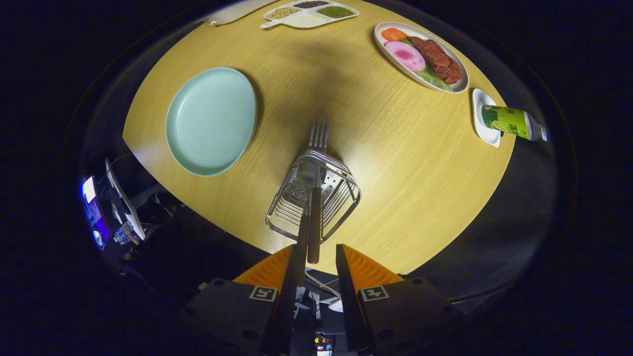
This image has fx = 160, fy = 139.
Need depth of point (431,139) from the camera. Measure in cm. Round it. 22 cm.
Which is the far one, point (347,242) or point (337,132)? Point (347,242).
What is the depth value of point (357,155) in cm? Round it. 24 cm.
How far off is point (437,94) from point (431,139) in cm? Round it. 10 cm.
